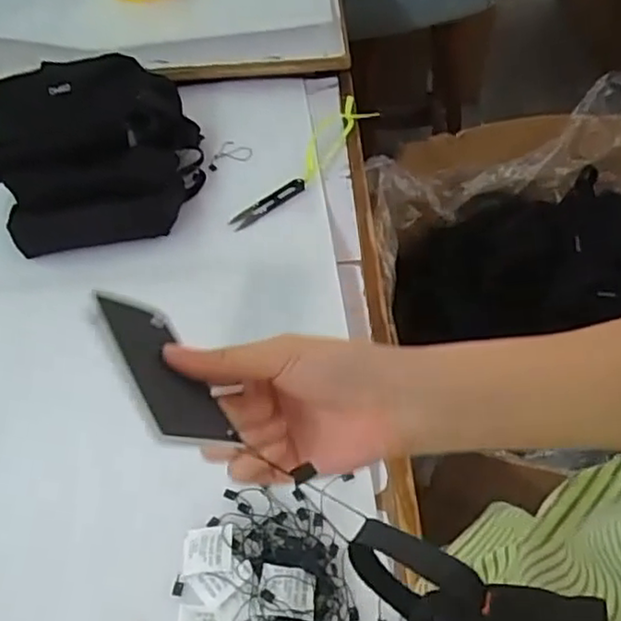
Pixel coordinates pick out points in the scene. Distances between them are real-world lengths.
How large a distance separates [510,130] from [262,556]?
0.880 meters

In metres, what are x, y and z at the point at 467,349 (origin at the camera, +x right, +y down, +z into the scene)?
(0.081, 0.020, 0.345)

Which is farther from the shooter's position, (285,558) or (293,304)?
(293,304)

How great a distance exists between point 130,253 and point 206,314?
11.2 cm

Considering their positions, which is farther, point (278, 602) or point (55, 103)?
point (55, 103)

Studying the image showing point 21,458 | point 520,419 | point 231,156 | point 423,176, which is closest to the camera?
point 520,419

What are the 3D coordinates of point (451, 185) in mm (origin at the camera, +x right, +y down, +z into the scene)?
(250, -221, 1183)

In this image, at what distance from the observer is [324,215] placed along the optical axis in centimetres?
76.7

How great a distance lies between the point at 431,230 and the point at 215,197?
512 mm

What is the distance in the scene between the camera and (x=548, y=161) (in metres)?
1.175

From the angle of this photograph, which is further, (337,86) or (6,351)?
(337,86)

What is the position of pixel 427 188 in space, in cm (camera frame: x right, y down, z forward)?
(20.7, -21.5, 117.8)

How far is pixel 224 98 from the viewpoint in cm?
86.4

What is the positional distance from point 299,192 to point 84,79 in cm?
27.2

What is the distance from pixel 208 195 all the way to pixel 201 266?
111mm

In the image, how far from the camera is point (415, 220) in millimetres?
1180

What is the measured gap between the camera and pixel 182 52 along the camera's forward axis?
0.861 metres

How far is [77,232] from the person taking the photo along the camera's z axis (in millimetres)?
732

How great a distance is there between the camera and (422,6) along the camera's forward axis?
1304mm

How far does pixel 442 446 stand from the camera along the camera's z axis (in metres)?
0.332

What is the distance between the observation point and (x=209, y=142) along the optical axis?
832 mm

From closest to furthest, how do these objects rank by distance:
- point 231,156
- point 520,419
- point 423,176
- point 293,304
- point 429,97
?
point 520,419
point 293,304
point 231,156
point 423,176
point 429,97
